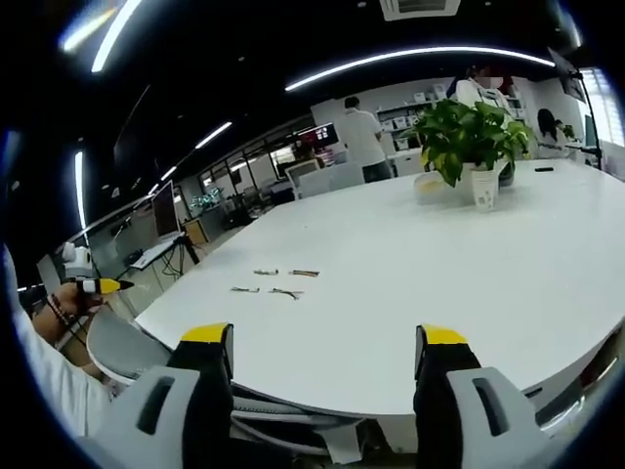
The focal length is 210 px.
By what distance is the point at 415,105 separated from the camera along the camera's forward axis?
159.35 inches

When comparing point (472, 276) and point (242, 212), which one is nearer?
point (472, 276)

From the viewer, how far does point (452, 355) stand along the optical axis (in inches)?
2.58

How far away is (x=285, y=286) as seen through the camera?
0.435m

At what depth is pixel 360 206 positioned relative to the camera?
80.0cm

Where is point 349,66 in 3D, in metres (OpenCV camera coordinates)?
(0.558, -3.322, 2.967)

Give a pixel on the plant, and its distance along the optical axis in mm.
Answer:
(471, 147), 377 mm

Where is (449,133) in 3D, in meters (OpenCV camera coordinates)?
(0.344, -0.277, 0.418)

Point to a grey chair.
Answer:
[117,342]

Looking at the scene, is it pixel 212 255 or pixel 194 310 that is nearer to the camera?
pixel 194 310

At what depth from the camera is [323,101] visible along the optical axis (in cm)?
496.4

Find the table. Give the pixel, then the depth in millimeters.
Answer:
[459, 264], 304 millimeters

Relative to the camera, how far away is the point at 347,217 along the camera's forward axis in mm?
735

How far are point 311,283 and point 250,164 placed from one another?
219.99 inches

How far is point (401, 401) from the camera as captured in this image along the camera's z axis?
0.148 m

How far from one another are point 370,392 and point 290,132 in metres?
6.069

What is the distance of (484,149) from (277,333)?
2.022 ft

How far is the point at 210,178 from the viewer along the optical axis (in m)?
5.192

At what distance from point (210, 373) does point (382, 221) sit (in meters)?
0.595

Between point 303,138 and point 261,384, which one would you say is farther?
point 303,138
